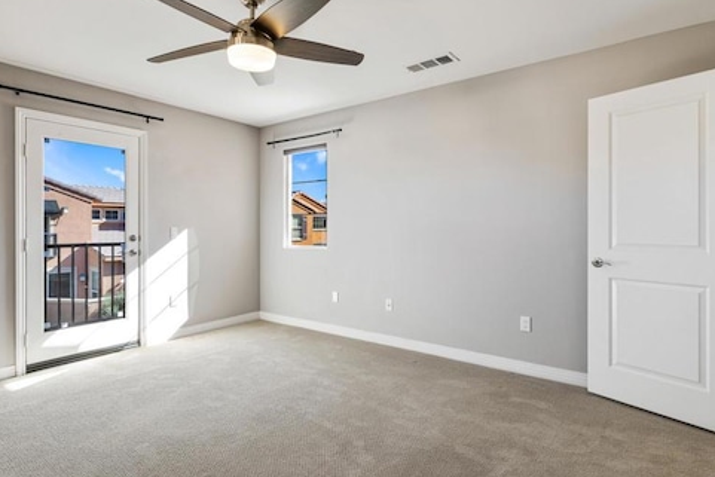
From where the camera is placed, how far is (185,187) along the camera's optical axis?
4.56 meters

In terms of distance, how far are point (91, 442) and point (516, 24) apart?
3634 mm

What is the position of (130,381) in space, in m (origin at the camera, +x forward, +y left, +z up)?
(3.24, 1.80, -1.12)

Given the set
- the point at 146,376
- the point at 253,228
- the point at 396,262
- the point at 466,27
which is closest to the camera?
the point at 466,27

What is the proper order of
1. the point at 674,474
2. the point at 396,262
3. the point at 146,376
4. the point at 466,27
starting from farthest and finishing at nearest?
the point at 396,262 → the point at 146,376 → the point at 466,27 → the point at 674,474

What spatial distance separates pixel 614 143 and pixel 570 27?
0.83 metres

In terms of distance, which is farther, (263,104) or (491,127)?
(263,104)

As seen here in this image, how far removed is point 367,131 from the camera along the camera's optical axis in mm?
4458

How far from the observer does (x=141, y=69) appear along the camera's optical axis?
3369 mm

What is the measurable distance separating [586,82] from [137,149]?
4.04 meters

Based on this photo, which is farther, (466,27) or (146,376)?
(146,376)

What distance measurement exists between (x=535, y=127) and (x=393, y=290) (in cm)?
198

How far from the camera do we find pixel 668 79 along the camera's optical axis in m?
2.95

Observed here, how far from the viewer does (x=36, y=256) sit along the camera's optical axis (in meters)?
3.38

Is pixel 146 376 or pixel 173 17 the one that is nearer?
pixel 173 17

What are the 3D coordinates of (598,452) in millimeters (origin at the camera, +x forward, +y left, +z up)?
(2357, -1269, -1134)

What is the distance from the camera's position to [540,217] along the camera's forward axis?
11.4 feet

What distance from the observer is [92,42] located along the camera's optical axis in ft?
9.40

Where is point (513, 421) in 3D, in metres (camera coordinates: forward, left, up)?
(2.70, -0.95, -1.13)

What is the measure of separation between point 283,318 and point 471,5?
3936mm

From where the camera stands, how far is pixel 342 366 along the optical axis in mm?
3676

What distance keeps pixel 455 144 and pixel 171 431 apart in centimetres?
317

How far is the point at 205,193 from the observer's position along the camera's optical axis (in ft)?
15.7
